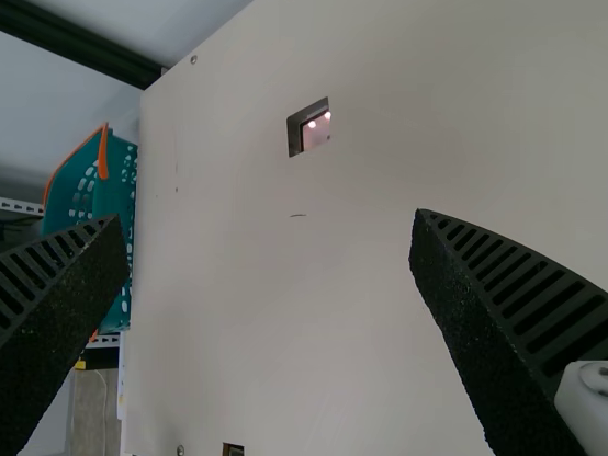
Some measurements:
- Please report the distance between the lens and the small lit square fixture at (315, 133).
- roughly 0.469 m
- quick check: the teal basket at (113, 193) or the spot at pixel (519, 83) closer to cam?
- the spot at pixel (519, 83)
- The spot at pixel (486, 190) and the spot at pixel (261, 179): which of them is farther from the lens?
- the spot at pixel (261, 179)
